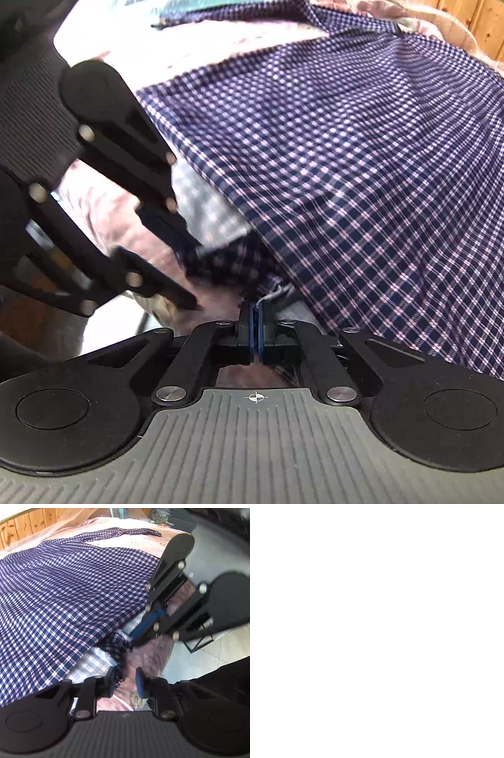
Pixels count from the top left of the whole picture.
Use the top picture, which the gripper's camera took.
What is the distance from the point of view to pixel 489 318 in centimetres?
21.1

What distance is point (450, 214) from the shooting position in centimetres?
26.8

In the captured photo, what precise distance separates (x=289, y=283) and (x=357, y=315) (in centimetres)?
6.1

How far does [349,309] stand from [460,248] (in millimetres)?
156

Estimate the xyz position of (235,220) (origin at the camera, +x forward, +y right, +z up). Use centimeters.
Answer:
(25.5, -1.5, 2.8)

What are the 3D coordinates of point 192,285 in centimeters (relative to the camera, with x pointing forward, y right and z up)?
(23.0, -4.8, -2.7)

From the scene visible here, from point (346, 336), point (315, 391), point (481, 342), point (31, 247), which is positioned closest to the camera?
point (315, 391)

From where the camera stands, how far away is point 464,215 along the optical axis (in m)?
0.270

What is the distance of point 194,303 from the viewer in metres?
0.220

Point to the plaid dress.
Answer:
[390,175]

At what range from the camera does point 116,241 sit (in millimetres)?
250

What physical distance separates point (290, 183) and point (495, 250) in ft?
0.831

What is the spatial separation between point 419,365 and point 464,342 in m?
0.213

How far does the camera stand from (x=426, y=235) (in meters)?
0.255

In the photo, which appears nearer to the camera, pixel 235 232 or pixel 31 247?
pixel 31 247

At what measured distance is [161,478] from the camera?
36 millimetres

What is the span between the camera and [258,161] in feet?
0.962

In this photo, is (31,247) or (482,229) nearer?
(31,247)
